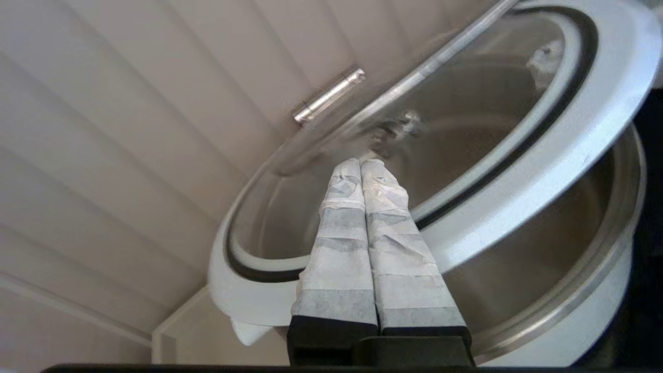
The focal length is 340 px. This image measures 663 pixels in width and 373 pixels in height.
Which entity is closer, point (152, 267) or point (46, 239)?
point (46, 239)

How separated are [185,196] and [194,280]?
0.141 meters

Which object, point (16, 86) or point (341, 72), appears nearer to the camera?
point (16, 86)

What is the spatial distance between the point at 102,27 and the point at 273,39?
183 mm

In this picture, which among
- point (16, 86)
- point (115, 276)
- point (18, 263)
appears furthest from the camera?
point (115, 276)

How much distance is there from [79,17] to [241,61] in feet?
0.538

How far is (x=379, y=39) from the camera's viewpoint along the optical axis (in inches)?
18.61

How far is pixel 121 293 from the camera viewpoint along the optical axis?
0.473 meters

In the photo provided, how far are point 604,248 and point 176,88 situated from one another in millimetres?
428

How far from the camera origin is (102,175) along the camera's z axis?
40.3cm

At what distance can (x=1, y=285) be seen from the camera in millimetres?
393

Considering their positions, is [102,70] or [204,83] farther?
[204,83]

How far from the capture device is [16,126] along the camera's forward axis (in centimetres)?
34.6

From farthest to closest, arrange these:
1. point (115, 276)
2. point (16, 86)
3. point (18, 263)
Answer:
1. point (115, 276)
2. point (18, 263)
3. point (16, 86)

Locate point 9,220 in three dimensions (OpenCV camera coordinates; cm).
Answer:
(-36.5, 3.2, 37.7)

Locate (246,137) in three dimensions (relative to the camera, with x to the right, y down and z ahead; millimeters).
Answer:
(-117, -74, 458)

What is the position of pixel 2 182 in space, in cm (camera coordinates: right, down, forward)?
(-35.6, -1.1, 36.0)

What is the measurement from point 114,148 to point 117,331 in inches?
10.72

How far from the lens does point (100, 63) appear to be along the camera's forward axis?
35.8cm

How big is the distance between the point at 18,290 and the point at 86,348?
0.111 meters

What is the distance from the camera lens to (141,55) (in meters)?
0.372

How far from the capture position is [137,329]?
50.7 centimetres

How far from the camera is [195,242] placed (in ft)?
1.600
